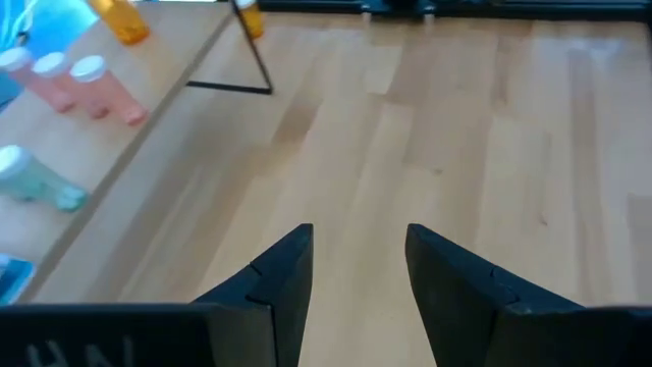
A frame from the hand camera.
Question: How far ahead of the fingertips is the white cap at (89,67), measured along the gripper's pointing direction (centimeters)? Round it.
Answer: 19cm

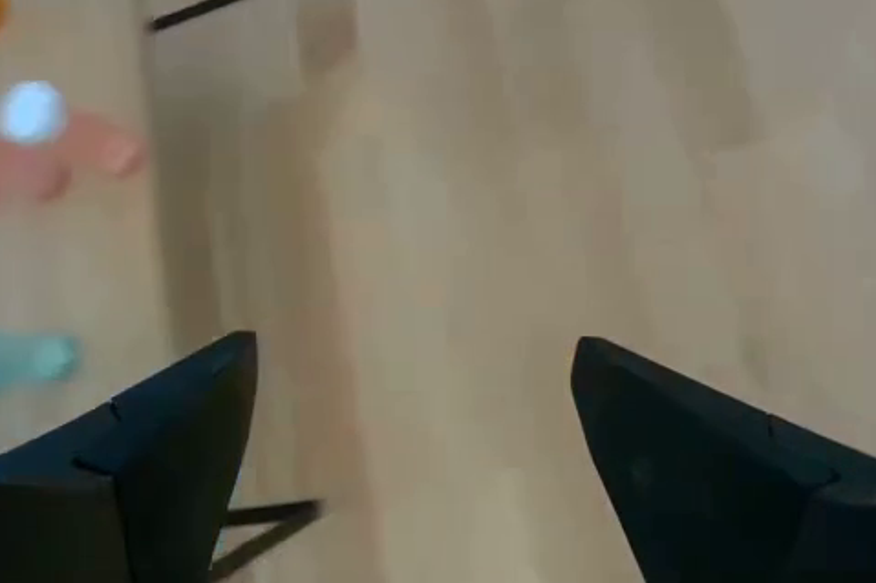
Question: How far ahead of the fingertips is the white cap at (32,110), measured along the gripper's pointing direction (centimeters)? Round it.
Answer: 15cm

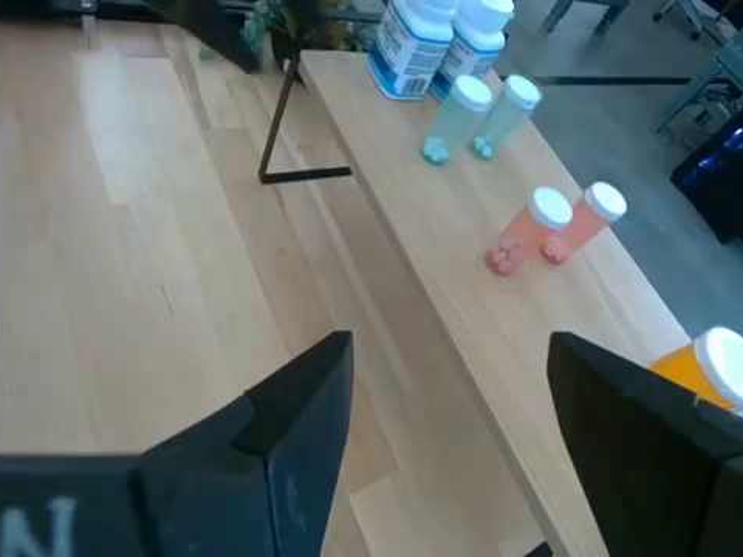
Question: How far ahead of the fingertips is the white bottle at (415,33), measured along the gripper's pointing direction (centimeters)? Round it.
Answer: 29cm

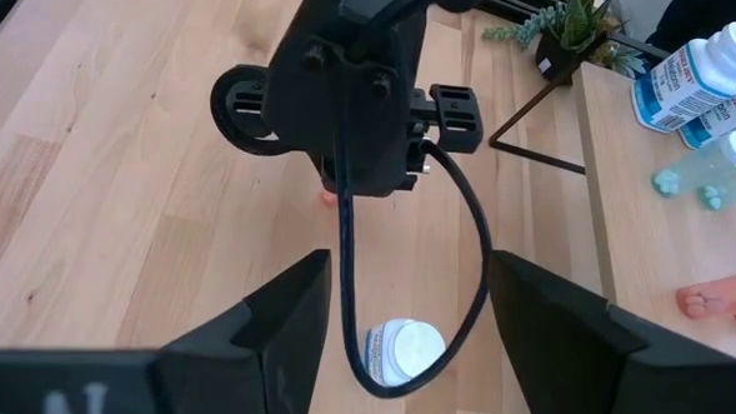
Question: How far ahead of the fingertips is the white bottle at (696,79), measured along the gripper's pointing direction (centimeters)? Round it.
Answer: 23cm

